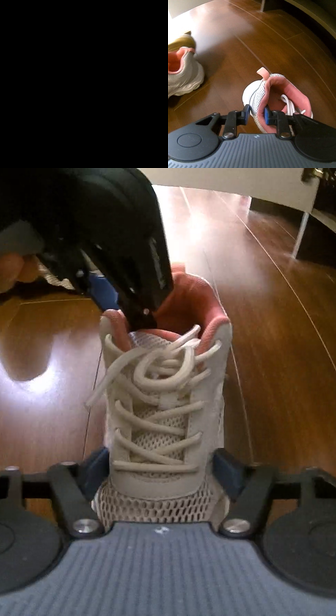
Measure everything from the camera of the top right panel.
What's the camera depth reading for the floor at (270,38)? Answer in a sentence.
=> The range from the camera to the floor at (270,38) is 297 millimeters.
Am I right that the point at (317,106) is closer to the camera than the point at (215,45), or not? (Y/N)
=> Y
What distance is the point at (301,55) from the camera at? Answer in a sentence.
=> The point at (301,55) sits 285 millimeters from the camera.
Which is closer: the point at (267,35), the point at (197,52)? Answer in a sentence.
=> Of the point at (267,35) and the point at (197,52), the camera is closer to the point at (197,52).
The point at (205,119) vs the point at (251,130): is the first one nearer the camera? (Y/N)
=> Y
